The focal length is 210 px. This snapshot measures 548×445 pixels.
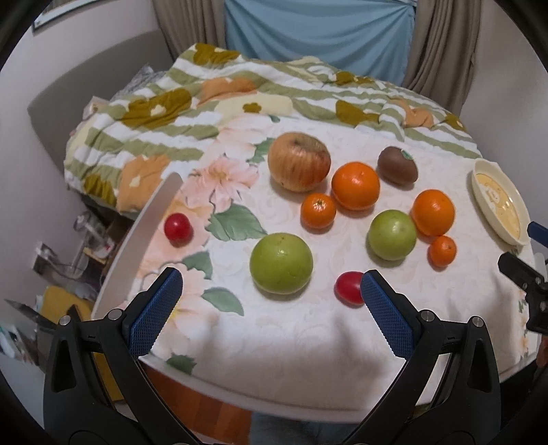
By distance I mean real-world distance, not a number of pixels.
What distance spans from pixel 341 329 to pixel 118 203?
695mm

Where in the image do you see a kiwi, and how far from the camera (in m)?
(398, 165), 0.235 m

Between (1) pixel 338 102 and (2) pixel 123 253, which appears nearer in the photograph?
(2) pixel 123 253

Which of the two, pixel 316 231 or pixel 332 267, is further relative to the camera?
pixel 316 231

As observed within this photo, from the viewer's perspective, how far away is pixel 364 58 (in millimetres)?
1081

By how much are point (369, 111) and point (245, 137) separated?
0.650 m

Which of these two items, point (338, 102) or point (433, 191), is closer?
point (433, 191)

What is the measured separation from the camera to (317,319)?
6.57 inches

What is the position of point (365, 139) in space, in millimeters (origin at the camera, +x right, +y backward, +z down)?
(158, -318, -119)

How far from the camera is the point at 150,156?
2.000 ft

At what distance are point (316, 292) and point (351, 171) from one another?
129 mm

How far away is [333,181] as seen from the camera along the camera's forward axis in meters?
0.227

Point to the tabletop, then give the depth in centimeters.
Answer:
(291, 328), 16.3 centimeters

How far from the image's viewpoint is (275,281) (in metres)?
0.156

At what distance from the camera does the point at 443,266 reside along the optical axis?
174 mm

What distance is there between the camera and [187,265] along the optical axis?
0.200 metres

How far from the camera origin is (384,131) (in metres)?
0.546

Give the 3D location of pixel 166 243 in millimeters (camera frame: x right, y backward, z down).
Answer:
(-119, -213, 38)

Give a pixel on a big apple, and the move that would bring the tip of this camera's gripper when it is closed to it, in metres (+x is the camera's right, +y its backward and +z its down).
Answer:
[299, 161], offset (0.027, -0.075, -0.084)

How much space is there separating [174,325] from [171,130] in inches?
28.55
